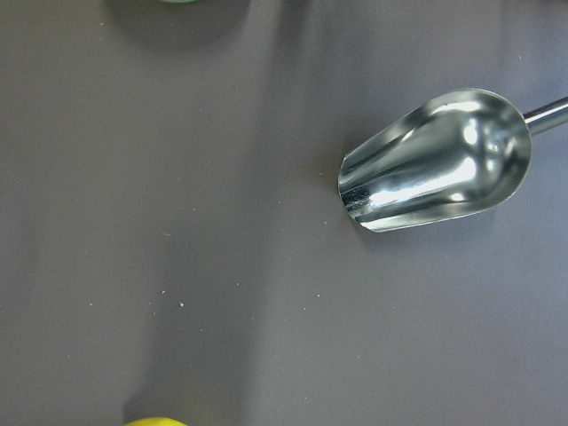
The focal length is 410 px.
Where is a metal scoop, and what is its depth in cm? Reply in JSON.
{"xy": [454, 157], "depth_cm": 31.7}
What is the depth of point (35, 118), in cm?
36.8
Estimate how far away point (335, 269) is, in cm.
35.2
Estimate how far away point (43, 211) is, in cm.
36.3
